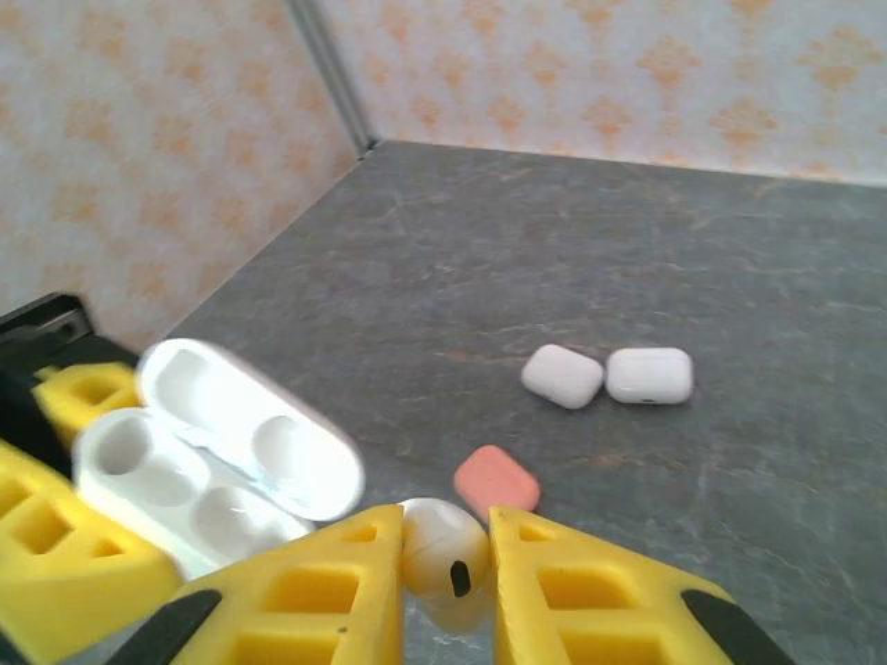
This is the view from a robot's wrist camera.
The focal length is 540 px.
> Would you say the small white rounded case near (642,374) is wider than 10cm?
no
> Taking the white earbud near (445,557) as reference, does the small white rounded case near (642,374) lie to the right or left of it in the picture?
right
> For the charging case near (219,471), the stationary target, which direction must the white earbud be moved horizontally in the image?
left
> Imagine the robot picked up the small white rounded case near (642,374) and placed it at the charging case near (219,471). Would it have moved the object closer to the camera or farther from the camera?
closer
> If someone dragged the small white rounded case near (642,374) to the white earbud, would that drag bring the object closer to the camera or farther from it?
closer
